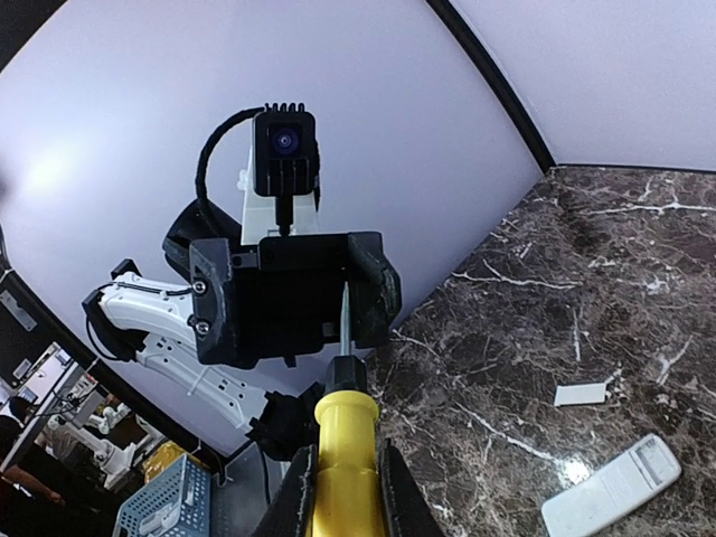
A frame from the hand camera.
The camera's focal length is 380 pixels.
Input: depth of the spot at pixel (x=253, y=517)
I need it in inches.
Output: roughly 21.7 in
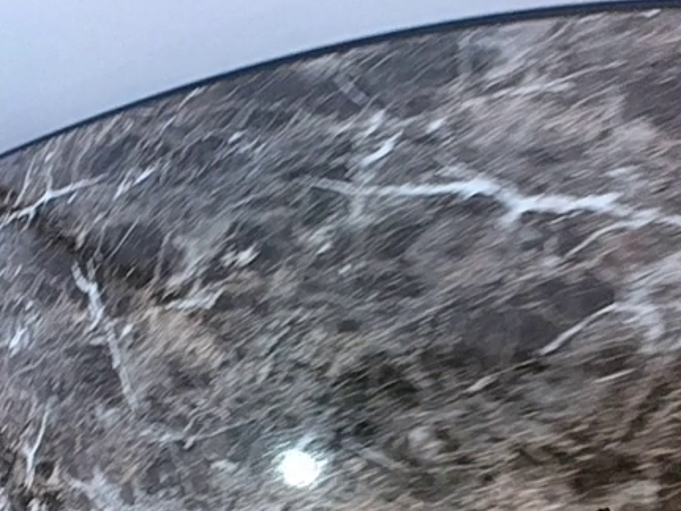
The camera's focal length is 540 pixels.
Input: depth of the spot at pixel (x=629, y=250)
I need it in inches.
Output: roughly 9.3 in
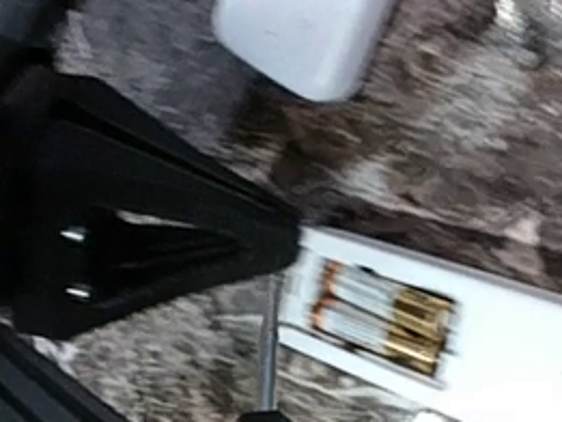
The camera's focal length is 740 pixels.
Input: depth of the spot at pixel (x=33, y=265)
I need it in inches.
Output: roughly 7.6 in
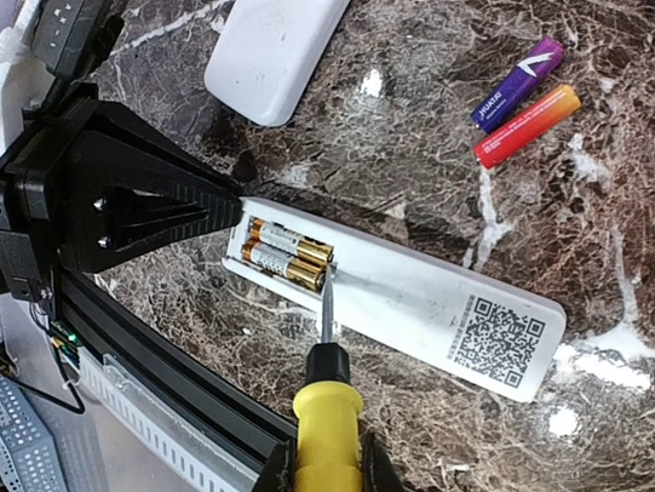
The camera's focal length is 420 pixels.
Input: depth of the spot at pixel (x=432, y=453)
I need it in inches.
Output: roughly 6.9 in
